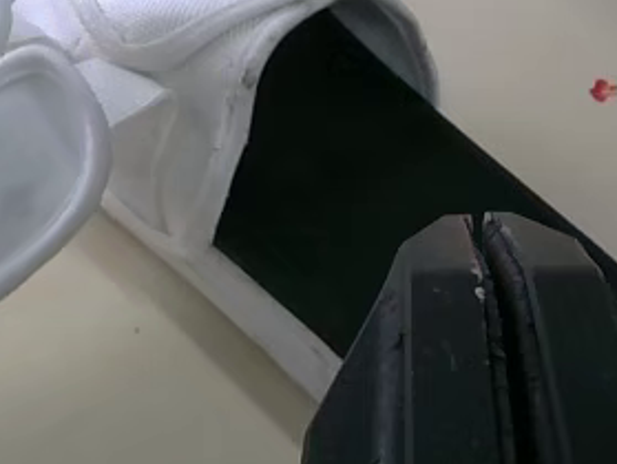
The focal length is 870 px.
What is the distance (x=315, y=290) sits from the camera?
0.196 meters

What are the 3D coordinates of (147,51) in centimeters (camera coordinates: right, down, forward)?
(-3.4, -3.9, 19.0)

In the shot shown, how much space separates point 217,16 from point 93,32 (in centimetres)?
3.1

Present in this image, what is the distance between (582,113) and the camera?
0.919 feet

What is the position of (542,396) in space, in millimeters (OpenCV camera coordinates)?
(17, 12, 63)

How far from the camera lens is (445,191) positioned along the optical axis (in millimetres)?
217

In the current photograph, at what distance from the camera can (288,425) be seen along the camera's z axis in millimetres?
202

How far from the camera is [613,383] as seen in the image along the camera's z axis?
0.063 m

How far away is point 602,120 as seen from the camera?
0.279 meters

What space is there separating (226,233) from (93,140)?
1.64 inches

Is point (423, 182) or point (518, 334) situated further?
point (423, 182)

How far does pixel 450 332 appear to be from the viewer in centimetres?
6.9

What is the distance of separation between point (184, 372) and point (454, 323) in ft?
0.483

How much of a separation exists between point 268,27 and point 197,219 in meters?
0.045

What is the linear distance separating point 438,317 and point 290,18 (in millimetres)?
129

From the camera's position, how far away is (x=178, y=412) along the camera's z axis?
0.202m

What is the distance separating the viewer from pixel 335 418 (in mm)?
68

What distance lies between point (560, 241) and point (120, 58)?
0.136 m

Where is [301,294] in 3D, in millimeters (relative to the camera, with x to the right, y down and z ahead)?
(-1, 14, 196)
